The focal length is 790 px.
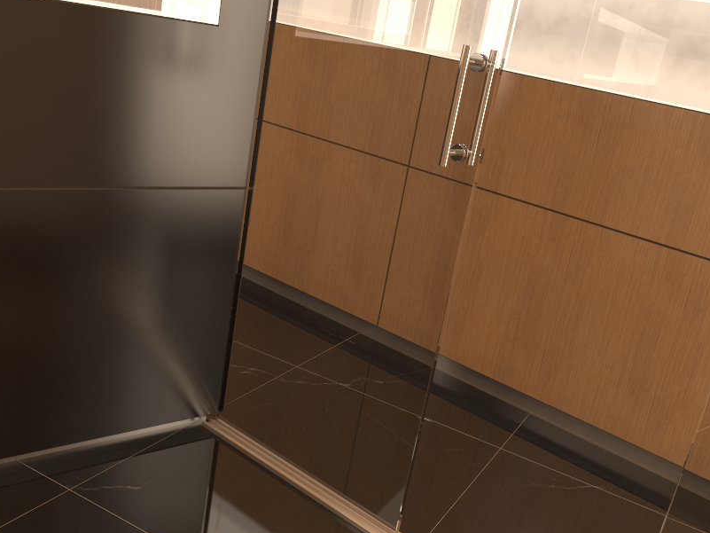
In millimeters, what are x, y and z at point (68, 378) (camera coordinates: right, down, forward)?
(-921, 360, 2541)

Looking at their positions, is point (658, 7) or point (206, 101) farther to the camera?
point (658, 7)

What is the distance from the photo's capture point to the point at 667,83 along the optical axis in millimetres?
2961

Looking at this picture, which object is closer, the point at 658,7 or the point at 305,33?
the point at 305,33

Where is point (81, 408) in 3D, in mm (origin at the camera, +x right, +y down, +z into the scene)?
(-903, 470, 2610)

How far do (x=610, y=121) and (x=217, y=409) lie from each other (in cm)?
190

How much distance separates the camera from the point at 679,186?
9.76 feet

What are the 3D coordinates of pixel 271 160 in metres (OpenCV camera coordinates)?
(-0.28, -0.35, 2.63)

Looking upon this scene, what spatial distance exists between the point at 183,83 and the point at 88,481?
130 centimetres

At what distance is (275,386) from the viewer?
2759 millimetres

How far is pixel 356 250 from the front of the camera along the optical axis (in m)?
2.45

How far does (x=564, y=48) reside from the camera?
10.5 feet

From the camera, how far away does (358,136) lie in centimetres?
239

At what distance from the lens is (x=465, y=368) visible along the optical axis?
12.3 ft

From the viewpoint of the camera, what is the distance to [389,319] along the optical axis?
2398mm

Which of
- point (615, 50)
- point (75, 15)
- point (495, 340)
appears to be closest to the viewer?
point (75, 15)

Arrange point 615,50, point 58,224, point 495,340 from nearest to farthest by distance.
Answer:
point 58,224, point 615,50, point 495,340

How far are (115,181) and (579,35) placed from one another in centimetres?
191

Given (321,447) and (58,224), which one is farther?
(321,447)

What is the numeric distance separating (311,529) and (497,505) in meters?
0.72

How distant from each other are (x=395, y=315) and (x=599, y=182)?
1.27 m

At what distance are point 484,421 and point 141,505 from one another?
1.56 meters

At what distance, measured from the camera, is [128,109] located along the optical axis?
93.2 inches
